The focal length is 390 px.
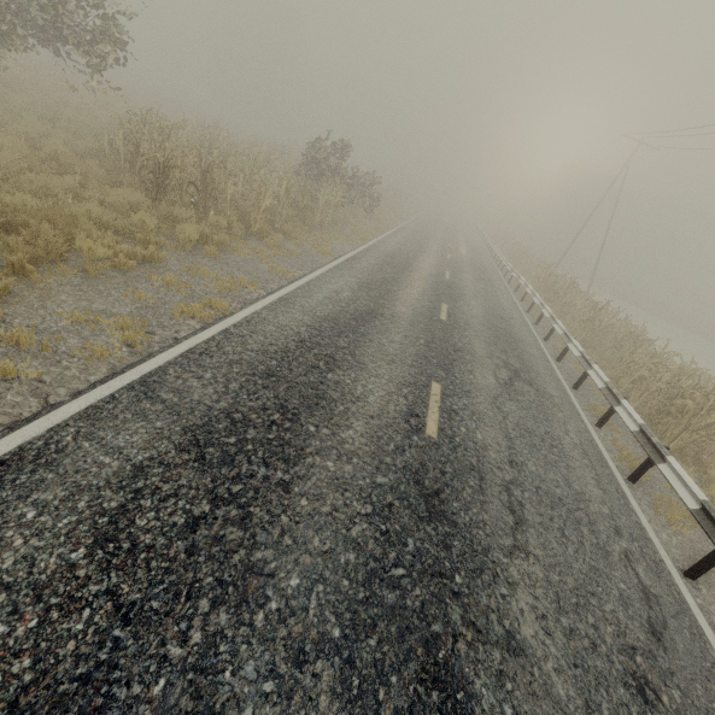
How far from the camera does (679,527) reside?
647 centimetres

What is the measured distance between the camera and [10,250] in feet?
19.6

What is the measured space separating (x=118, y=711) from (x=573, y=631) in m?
3.74

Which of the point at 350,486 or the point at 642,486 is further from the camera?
the point at 642,486

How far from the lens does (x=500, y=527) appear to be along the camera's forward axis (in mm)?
4417

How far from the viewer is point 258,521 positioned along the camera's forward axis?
3.29 meters

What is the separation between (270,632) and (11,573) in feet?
5.59

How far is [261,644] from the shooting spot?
2511 millimetres

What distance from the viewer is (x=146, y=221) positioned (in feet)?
26.2

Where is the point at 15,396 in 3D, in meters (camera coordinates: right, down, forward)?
(-3.40, 0.38, 3.73)

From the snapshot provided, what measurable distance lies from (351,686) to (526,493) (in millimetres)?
3569

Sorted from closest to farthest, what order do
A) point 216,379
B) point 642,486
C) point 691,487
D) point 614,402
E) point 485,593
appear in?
point 485,593, point 216,379, point 691,487, point 642,486, point 614,402

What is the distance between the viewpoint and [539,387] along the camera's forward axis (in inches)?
362

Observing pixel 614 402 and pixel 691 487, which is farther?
pixel 614 402

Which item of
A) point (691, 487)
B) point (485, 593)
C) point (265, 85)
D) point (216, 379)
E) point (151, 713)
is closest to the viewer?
point (151, 713)

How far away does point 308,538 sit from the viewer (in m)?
3.33

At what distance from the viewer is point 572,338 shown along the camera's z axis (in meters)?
11.8

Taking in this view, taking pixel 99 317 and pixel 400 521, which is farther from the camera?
pixel 99 317

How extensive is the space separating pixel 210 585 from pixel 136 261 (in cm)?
658

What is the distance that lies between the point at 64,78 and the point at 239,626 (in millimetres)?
33753
